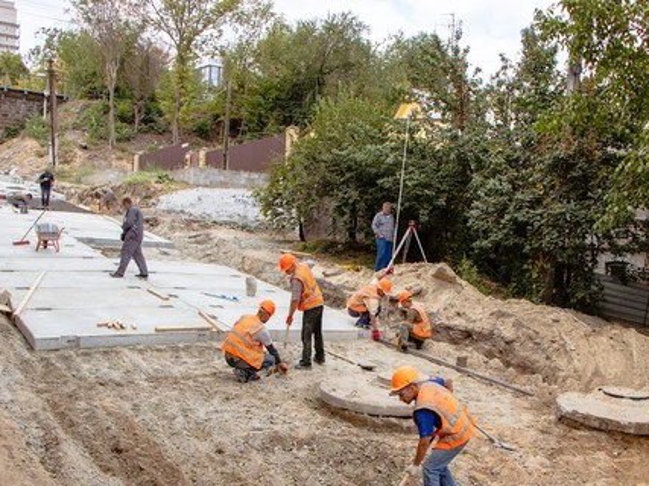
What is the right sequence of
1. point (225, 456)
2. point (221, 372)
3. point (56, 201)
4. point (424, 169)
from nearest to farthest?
1. point (225, 456)
2. point (221, 372)
3. point (424, 169)
4. point (56, 201)

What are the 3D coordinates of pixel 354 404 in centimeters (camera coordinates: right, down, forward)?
(33, 175, 764)

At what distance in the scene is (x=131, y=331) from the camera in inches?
379

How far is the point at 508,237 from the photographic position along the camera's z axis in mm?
15057

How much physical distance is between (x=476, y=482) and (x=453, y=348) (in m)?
5.44

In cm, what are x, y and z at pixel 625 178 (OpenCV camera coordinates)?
(490, -105, 1124)

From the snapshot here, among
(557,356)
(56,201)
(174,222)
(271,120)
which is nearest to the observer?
(557,356)

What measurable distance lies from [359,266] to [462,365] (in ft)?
24.7

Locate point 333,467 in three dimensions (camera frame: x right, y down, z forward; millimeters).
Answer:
(85, 2023, 6386)

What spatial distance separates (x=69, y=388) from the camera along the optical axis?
7.73 metres

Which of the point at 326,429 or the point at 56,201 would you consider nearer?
the point at 326,429

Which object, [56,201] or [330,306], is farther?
[56,201]

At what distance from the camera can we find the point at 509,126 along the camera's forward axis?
16.7 m

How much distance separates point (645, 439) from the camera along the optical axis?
744 cm

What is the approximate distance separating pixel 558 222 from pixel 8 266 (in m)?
10.6

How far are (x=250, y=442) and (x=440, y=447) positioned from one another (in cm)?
218

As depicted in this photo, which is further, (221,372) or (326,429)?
(221,372)

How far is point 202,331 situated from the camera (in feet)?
33.1

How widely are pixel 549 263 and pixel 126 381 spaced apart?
977 centimetres

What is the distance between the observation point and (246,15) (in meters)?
47.7

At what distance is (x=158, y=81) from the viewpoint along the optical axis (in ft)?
170

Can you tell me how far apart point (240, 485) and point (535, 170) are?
10.7 metres

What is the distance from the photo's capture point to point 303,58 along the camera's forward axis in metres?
43.9
